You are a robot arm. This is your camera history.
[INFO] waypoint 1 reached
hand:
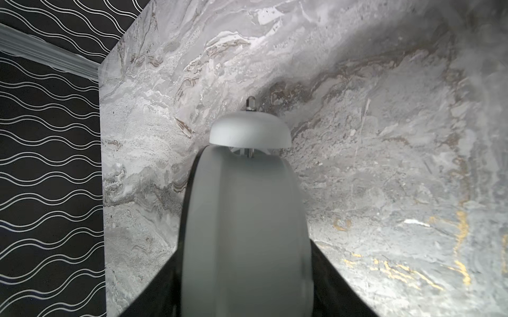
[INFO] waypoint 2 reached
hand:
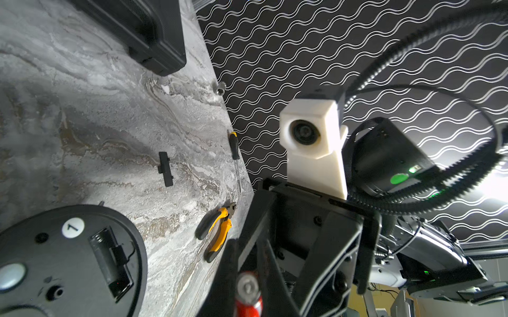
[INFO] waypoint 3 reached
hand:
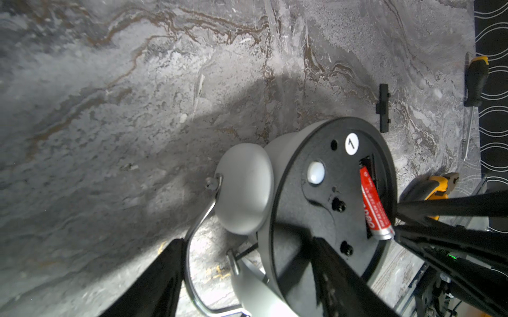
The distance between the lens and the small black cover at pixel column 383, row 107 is 8.2 inches.
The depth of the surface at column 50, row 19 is 3.2 inches.
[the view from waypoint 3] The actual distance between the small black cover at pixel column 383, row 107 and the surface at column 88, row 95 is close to 10.6 inches.
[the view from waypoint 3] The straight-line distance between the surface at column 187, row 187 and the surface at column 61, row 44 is 3.5 inches.
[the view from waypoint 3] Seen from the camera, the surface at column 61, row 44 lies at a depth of 3.3 inches.
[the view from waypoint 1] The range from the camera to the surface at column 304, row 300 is 2.4 inches.
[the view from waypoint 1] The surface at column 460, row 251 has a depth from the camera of 4.9 inches.
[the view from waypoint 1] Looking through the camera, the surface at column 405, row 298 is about 5.3 inches away.
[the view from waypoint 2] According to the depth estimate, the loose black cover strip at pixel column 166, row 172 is 11.7 inches from the camera.
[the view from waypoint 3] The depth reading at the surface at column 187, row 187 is 4.5 inches.
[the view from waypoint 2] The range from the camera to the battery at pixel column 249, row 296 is 3.0 inches.
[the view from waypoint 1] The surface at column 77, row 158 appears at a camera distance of 16.1 inches.
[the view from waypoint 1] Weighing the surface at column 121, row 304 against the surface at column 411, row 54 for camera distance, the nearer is the surface at column 411, row 54.
